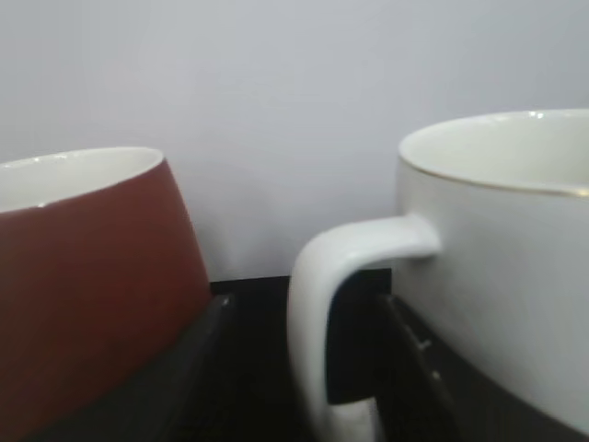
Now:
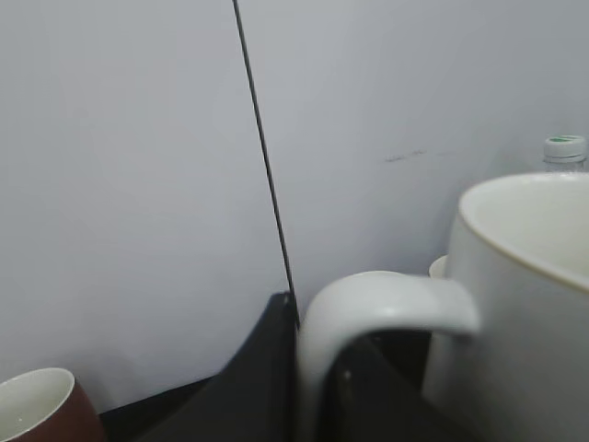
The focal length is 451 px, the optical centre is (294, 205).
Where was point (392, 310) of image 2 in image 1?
moved
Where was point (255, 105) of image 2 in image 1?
out of view
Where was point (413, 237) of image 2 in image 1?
out of view
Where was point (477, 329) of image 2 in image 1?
moved
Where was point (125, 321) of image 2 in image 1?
[271, 127]
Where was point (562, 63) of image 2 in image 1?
out of view
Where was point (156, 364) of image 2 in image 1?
[312, 221]
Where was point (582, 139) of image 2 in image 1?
out of view
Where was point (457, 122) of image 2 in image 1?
out of view
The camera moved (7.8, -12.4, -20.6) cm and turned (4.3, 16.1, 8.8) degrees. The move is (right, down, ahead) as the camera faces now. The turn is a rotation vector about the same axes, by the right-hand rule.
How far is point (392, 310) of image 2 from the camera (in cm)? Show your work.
Match in image 1: it moved, so can't triangulate
Depth by eye ≈ 8.3 cm
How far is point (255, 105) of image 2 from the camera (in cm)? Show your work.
Match in image 1: out of view, so can't triangulate
Depth by eye ≈ 41.1 cm
